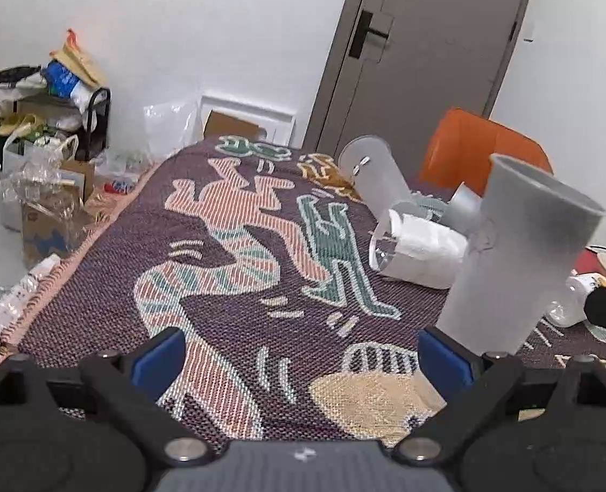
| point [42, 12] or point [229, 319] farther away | Point [42, 12]. |
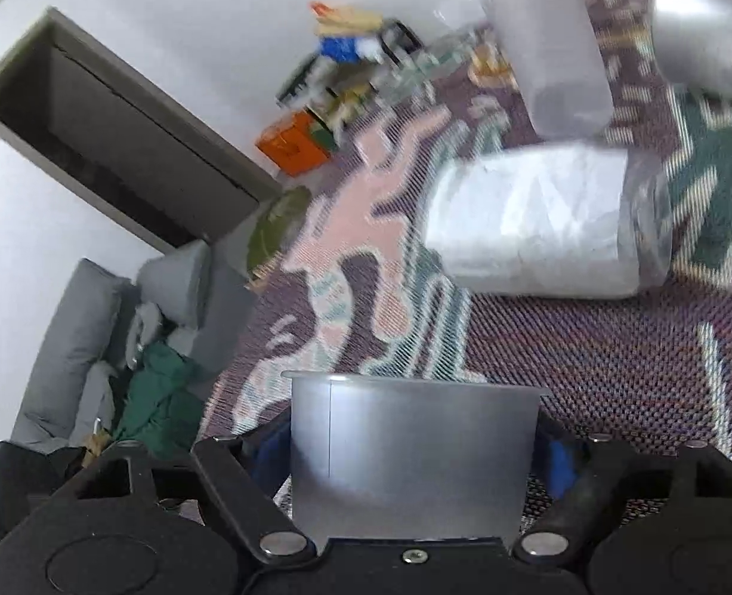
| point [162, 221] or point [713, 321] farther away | Point [162, 221]. |
